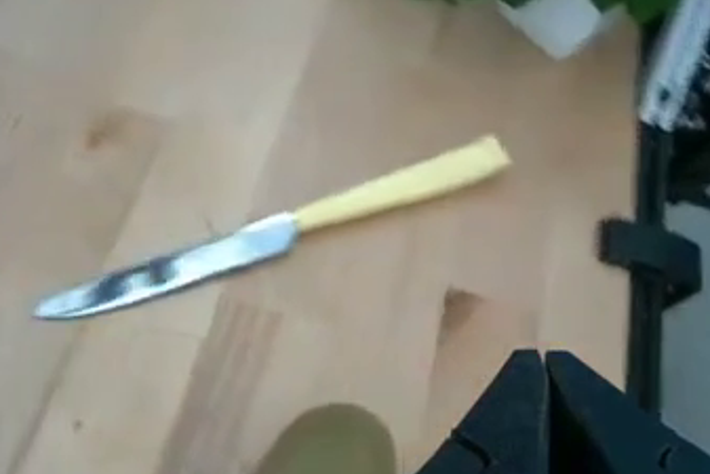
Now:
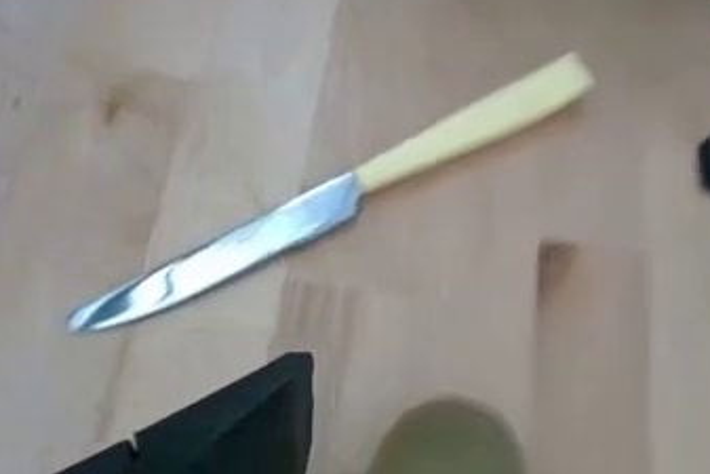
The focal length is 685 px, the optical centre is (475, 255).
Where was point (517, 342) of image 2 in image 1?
[415, 370]
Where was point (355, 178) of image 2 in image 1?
[295, 218]
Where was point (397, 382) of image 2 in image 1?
[305, 391]
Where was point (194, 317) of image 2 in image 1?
[140, 318]
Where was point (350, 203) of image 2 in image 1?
[286, 239]
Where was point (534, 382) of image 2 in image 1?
[424, 405]
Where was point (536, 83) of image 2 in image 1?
[461, 156]
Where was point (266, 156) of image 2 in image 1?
[222, 191]
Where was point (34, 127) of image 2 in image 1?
[28, 144]
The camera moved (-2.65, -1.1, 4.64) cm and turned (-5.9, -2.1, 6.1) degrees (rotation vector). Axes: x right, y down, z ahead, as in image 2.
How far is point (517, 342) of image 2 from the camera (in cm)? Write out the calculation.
In image 1: (415, 370)
Lens distortion: small
With the camera's turn undone = (415, 370) rotated by (5.9, 2.1, -6.1) degrees = (449, 303)
Disparity in x = 449 - 517 = -68 px
Pixels from centre = 449 - 475 = -26 px
Depth = (focal length × move right - pixels from centre × move ahead) / disparity = (685 × (-2.65) - (-26) × 4.64) / (-68) = (-1815.25 - (-120.64)) / (-68) = -1694.61 / (-68) = 24.9 cm
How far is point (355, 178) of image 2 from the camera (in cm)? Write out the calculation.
In image 1: (295, 218)
Lens distortion: small
With the camera's turn undone = (295, 218) rotated by (5.9, 2.1, -6.1) degrees = (313, 166)
Disparity in x = 313 - 355 = -42 px
Pixels from centre = 313 - 475 = -162 px
Depth = (focal length × move right - pixels from centre × move ahead) / disparity = (685 × (-2.65) - (-162) × 4.64) / (-42) = (-1815.25 - (-751.68)) / (-42) = -1063.57 / (-42) = 25.3 cm
